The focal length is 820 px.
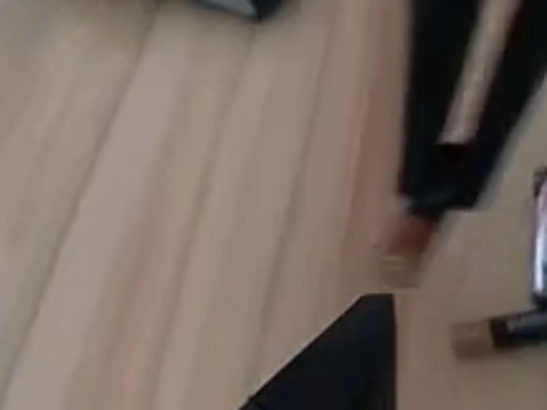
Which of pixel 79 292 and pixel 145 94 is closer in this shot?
pixel 79 292

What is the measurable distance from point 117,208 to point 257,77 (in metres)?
0.08

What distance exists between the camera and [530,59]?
166 mm

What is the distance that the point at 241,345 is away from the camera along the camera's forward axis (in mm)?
285

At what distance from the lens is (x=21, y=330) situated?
32.0cm

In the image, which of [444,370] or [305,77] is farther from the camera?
[305,77]

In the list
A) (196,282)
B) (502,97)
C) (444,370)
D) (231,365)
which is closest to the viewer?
(502,97)

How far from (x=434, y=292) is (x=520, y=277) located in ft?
0.10

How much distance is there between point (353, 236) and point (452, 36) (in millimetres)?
135

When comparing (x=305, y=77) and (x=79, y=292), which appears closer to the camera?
(x=79, y=292)

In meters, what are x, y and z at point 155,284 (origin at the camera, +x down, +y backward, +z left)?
(0.029, -0.313, 0.042)

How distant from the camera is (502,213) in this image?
0.28 meters

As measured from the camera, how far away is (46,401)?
298mm

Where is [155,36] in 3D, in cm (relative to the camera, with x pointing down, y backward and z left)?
(-8.0, -40.1, 5.5)

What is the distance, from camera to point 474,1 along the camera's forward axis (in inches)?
6.61

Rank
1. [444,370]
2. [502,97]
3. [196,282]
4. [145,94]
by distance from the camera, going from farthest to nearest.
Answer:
[145,94] → [196,282] → [444,370] → [502,97]

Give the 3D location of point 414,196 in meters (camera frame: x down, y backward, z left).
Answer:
(-0.002, -0.181, -0.032)

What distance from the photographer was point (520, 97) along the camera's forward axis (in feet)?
0.55

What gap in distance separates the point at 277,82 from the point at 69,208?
10.1 cm

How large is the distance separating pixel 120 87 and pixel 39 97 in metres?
0.04

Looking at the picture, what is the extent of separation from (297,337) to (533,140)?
0.11 m

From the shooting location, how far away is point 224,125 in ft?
1.15

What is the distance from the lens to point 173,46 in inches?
15.48
